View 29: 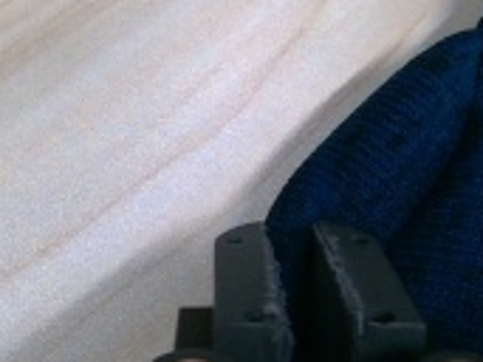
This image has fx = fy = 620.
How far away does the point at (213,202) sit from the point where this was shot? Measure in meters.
Relative to the camera, the point at (213,202) sits at a depth of 0.122 m.
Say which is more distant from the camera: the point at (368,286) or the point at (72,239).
Comparing how far the point at (368,286) and the point at (72,239) are from the camera, the farther is the point at (72,239).
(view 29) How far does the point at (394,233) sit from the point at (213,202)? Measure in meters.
Measured in 3D, the distance from the point at (213,202) to the point at (394,233) is 0.040 m.
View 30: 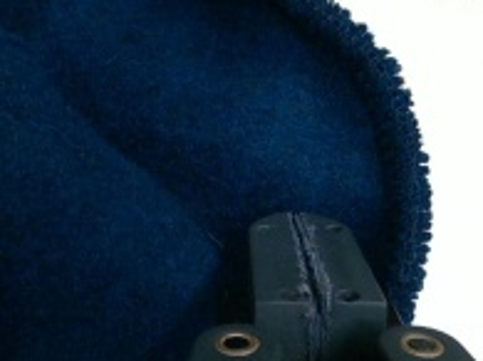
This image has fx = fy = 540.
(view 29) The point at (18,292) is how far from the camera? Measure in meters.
The estimated depth of the point at (18,292) from the camera is 0.108 m.
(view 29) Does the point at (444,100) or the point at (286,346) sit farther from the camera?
Out of the point at (444,100) and the point at (286,346), the one further from the camera is the point at (444,100).
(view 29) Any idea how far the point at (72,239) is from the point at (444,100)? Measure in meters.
The point at (444,100) lies at a distance from the point at (72,239) of about 0.070 m.
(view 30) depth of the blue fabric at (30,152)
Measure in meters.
The estimated depth of the blue fabric at (30,152) from the camera is 0.096 m.
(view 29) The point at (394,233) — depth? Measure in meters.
The point at (394,233) sits 0.095 m from the camera.
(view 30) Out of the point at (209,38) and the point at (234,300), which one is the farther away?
Of the point at (209,38) and the point at (234,300), the camera is farther from the point at (209,38).
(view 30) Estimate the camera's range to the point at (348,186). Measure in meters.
In camera coordinates, the point at (348,186) has a depth of 0.102 m.
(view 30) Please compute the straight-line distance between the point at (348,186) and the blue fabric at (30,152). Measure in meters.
The straight-line distance between the point at (348,186) and the blue fabric at (30,152) is 0.058 m.
